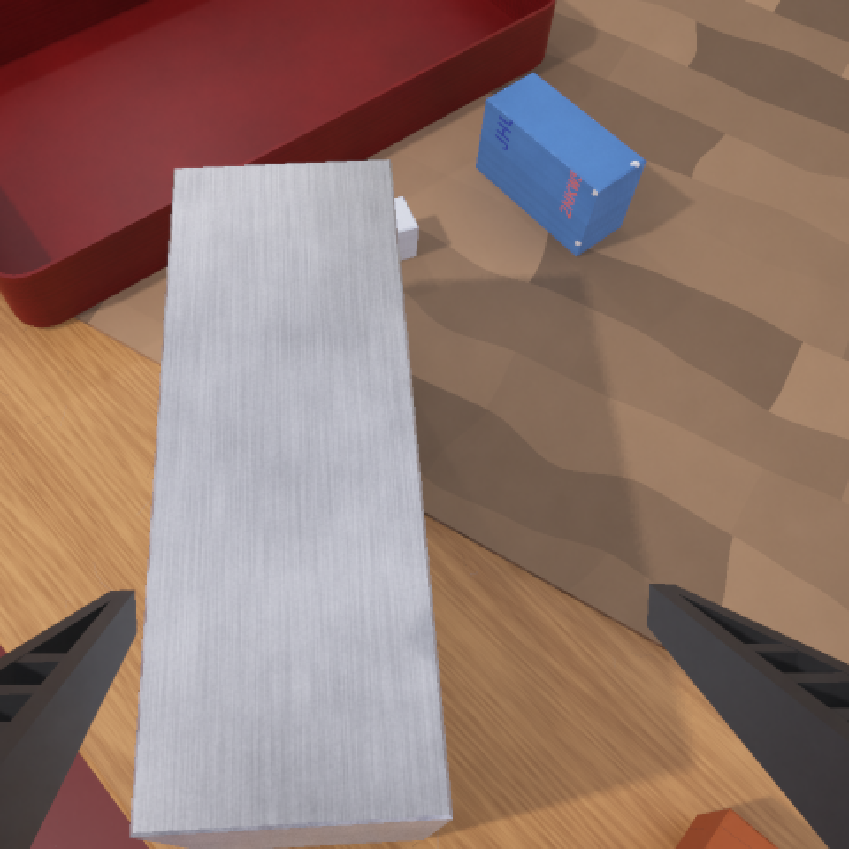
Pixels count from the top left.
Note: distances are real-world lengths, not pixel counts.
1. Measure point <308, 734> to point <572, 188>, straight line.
approximately 0.264 m
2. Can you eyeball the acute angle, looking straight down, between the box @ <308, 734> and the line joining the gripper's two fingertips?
approximately 88 deg
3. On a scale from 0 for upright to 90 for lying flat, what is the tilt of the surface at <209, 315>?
approximately 90 deg
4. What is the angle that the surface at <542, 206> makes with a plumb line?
approximately 0 deg
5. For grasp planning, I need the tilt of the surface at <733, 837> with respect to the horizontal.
approximately 0 deg
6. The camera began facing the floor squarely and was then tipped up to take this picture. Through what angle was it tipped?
approximately 28 deg
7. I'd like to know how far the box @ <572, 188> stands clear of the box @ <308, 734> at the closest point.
approximately 0.097 m
